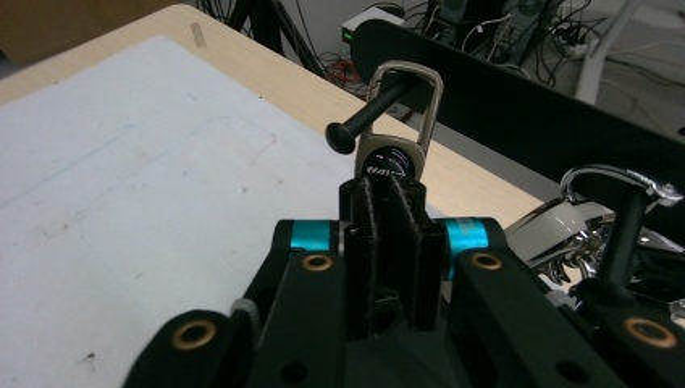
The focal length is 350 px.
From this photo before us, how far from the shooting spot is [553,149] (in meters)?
0.094

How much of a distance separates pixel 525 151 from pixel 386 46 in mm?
52

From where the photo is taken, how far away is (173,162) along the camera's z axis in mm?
322

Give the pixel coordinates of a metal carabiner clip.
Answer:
(396, 138)

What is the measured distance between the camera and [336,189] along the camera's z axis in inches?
12.01

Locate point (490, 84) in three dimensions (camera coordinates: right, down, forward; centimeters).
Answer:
(4.0, -3.0, 9.5)

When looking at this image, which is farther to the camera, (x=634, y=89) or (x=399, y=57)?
(x=634, y=89)

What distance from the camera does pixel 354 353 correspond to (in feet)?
0.749

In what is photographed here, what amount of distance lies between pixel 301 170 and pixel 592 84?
135.4 centimetres

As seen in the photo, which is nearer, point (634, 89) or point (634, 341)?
point (634, 341)

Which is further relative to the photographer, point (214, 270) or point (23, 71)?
point (23, 71)

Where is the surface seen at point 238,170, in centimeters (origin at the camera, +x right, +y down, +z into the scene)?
(-9.4, -2.1, 31.6)

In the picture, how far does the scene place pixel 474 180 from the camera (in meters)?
0.335

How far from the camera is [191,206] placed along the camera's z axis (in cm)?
29.4

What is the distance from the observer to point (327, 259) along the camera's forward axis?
0.071m

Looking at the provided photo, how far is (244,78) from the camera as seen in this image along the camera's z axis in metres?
0.419

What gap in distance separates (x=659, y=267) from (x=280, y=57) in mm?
433

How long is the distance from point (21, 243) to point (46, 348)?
0.096m
